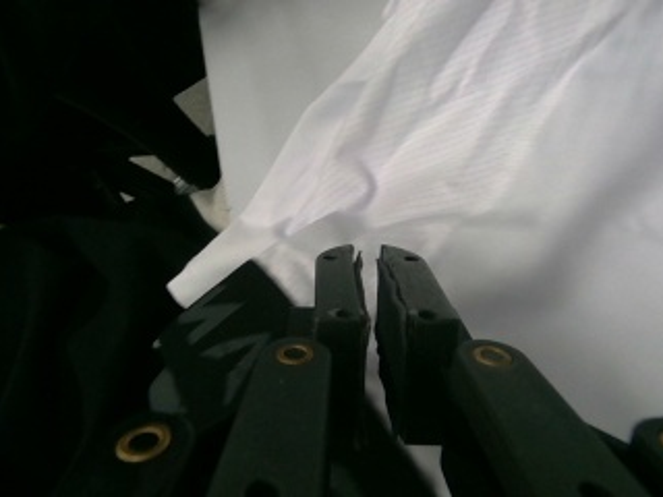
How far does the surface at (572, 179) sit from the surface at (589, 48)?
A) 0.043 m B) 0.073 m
A
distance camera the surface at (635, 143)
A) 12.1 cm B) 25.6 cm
A
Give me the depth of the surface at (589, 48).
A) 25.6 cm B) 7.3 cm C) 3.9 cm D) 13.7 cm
D
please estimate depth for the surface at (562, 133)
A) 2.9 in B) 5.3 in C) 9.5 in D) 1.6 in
B
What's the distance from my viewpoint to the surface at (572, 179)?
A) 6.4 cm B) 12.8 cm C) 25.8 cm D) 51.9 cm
B
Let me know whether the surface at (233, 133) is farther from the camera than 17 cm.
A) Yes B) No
A
